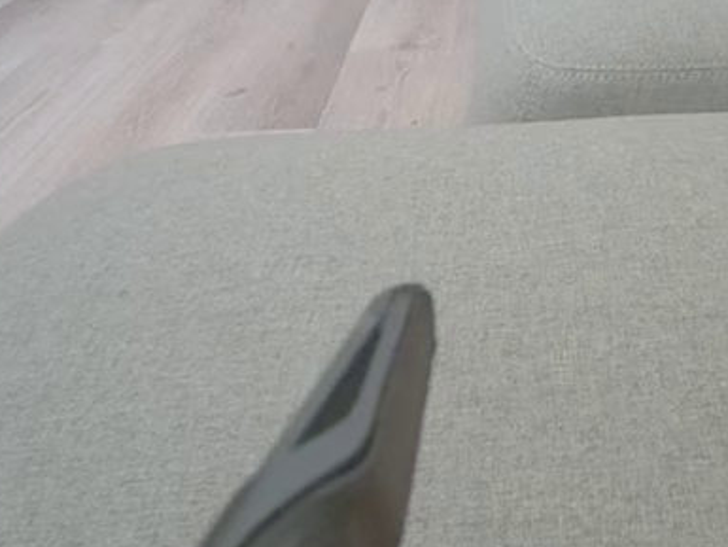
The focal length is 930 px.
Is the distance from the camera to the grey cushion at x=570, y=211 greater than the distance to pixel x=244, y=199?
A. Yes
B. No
B.
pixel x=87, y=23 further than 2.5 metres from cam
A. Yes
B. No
B.
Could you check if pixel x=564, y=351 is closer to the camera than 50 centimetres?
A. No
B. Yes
B.
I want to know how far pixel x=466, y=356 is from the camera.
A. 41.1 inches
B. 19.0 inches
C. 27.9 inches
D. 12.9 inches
D.
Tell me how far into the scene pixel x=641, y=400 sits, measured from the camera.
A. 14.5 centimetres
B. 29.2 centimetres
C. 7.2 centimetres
B.
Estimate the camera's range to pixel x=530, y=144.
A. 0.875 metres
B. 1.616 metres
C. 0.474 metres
C.
